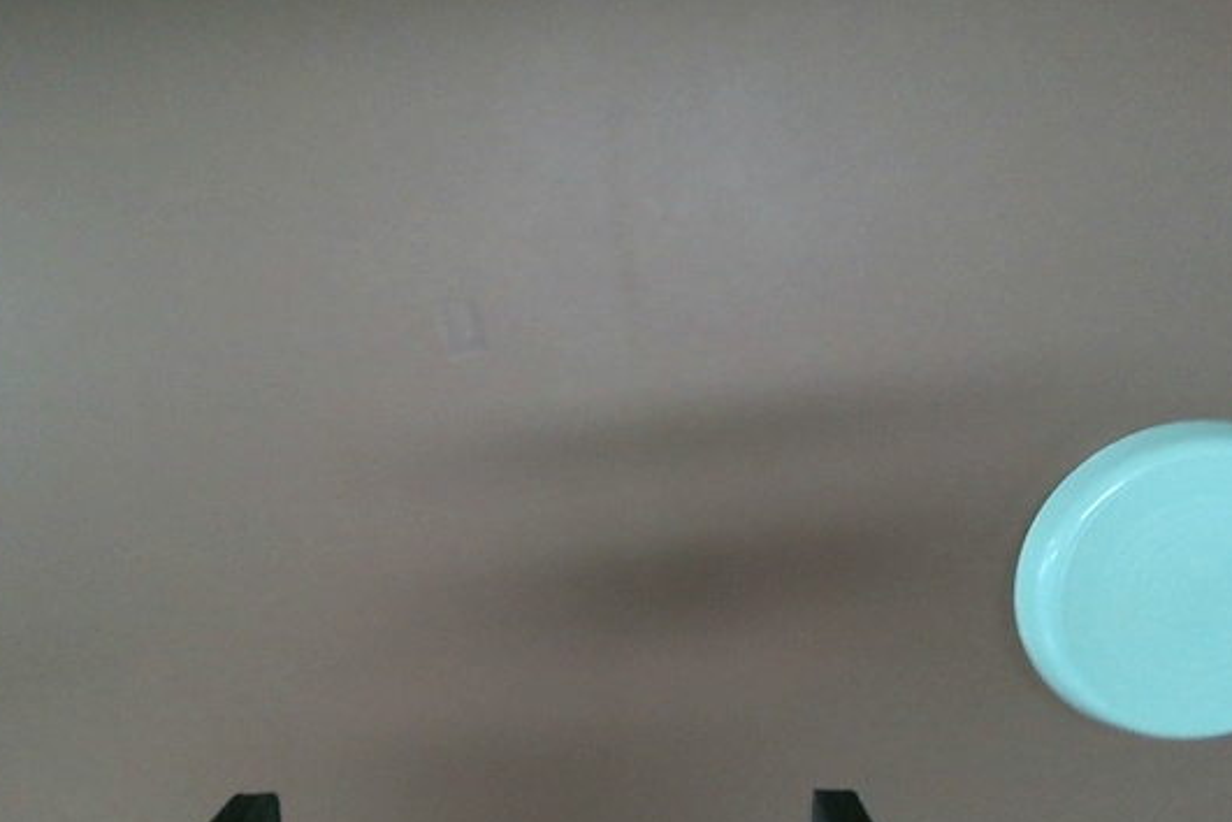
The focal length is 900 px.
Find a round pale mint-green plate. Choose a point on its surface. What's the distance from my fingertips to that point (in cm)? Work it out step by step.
Where the fingertips would meet: at (547, 812), depth ≈ 16.4 cm
Round pale mint-green plate: at (1177, 583), depth ≈ 48.2 cm
Ahead = object depth - fingertip depth = 48.2 - 16.4 = 31.8 cm
Right of the fingertips ≈ 32.0 cm
Down from the fingertips ≈ -0.2 cm
Straight-line distance = sqrt(ahead^2 + right^2 + down^2) = sqrt(31.8^2 + 32.0^2 + (-0.2)^2) = 45.1 cm
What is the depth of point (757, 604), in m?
0.521
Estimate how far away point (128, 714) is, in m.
0.570
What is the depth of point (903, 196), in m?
0.466
